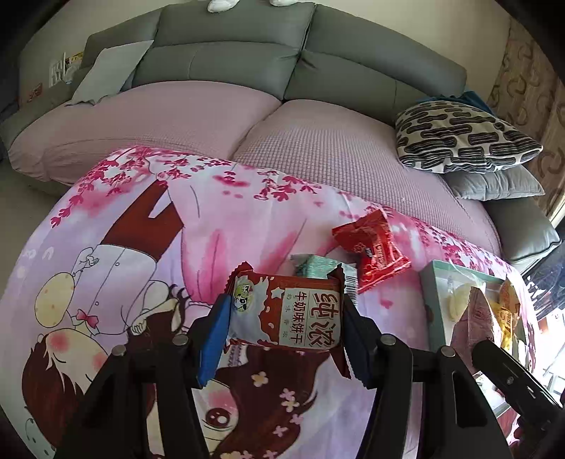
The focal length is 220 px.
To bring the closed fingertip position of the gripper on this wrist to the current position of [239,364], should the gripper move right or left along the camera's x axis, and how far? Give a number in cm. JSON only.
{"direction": "left", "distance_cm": 3.4}

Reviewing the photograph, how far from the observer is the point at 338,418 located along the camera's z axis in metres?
0.134

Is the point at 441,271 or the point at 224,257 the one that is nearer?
the point at 224,257

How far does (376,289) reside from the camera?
22.2cm

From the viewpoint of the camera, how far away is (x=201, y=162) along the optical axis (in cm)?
29.7

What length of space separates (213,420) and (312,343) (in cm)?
11.3

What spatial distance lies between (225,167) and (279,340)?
272mm

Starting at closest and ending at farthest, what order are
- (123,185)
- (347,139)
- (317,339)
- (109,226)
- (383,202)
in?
(317,339)
(109,226)
(123,185)
(383,202)
(347,139)

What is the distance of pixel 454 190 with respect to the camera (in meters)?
0.395

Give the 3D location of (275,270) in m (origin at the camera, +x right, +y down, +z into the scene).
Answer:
(-0.005, 0.027, 0.213)

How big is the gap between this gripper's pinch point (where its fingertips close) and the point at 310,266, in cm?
7.2

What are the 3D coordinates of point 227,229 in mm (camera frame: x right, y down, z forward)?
(-58, -15, 227)

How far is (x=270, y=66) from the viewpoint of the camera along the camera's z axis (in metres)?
0.632

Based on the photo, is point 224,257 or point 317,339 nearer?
point 317,339

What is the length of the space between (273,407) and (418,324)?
181 millimetres

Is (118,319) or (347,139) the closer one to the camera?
(118,319)

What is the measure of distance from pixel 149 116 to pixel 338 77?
0.662 m

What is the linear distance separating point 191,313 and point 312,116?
1.861ft

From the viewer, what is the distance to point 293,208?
0.268 m

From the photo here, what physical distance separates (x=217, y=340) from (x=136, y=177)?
0.273 metres

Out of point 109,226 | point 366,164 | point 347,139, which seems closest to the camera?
point 109,226

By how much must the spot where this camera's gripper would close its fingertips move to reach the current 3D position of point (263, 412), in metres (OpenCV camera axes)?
(-0.014, 0.098, 0.002)

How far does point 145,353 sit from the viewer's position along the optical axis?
68 mm

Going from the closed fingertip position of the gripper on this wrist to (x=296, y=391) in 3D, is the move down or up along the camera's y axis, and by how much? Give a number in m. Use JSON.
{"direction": "down", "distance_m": 0.086}

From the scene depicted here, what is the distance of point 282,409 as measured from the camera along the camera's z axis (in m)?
0.136

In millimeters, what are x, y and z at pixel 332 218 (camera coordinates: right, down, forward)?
(64, -31, 270)

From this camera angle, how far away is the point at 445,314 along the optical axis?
21.1 cm
